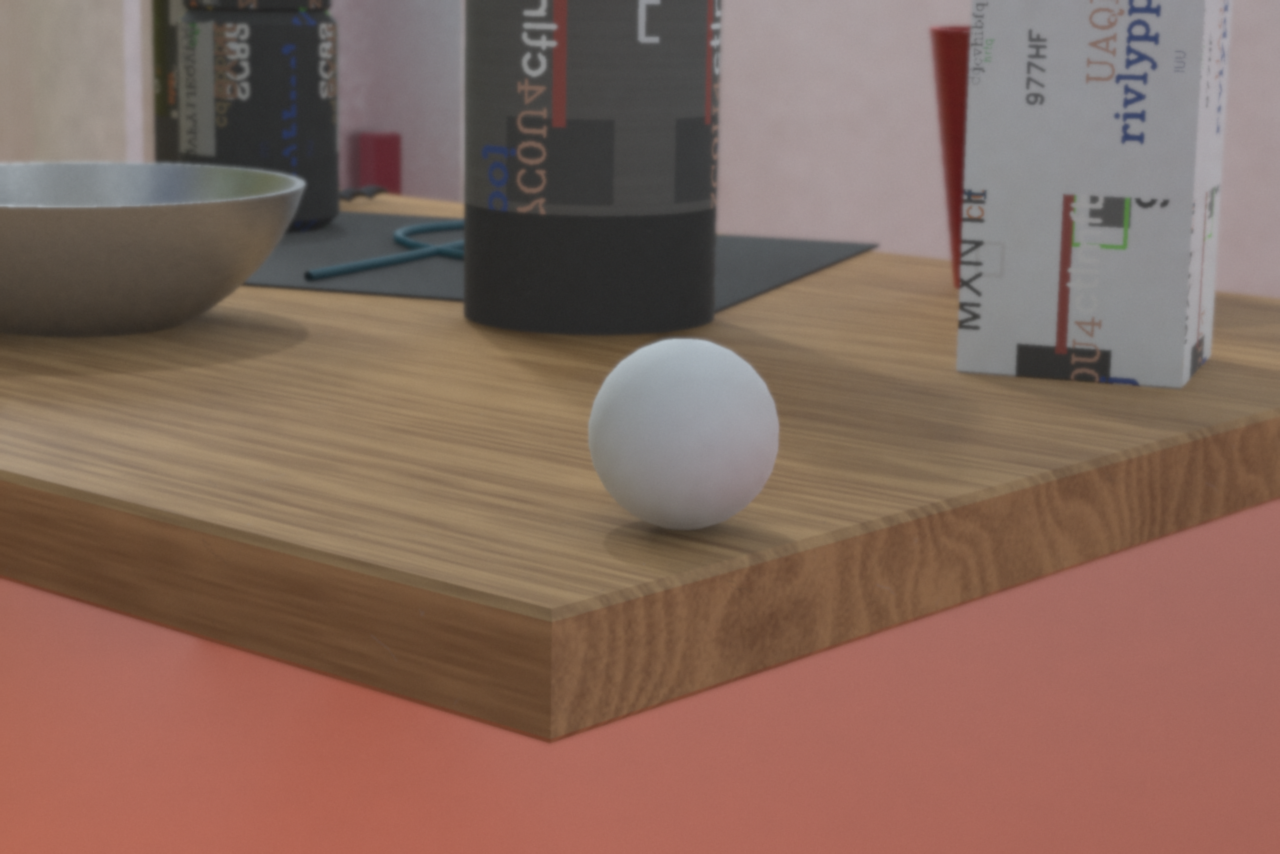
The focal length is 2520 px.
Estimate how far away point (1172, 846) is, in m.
2.267
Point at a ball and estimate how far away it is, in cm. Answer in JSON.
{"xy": [683, 434], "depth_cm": 55.3}
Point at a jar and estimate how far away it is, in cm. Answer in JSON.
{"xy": [263, 94], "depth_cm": 108.2}
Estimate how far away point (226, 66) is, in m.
1.079
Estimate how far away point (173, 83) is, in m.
1.238
